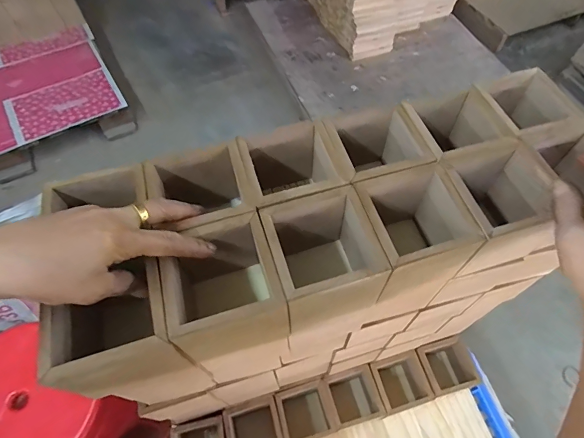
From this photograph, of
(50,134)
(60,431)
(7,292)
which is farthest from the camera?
(50,134)

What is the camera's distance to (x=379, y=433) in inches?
27.56

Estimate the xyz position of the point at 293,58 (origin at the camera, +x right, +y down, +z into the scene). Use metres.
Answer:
(0.011, -0.734, 1.778)

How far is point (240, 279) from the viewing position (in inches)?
15.81

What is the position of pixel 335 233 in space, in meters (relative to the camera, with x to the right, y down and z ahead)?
(0.046, 0.015, 0.400)

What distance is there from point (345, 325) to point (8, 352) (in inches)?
27.02

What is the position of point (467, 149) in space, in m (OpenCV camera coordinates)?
(0.169, -0.066, 0.363)

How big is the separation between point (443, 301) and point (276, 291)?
262mm

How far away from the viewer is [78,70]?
186.0 cm

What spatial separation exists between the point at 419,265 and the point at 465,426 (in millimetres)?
567

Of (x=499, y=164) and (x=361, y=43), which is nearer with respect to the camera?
(x=499, y=164)

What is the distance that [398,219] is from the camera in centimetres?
41.9

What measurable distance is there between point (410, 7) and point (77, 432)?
1.94m

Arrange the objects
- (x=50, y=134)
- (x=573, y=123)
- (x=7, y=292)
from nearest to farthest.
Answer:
(x=7, y=292) → (x=573, y=123) → (x=50, y=134)

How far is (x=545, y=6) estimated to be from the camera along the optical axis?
1.98 meters

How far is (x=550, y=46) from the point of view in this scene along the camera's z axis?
1977mm

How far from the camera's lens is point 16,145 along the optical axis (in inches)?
58.03

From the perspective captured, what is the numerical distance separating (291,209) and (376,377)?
46.7cm

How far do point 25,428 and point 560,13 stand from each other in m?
2.69

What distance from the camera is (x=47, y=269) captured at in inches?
9.60

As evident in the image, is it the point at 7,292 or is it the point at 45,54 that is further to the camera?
the point at 45,54

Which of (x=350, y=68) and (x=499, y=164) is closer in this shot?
(x=499, y=164)

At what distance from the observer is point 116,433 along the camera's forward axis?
0.74 metres
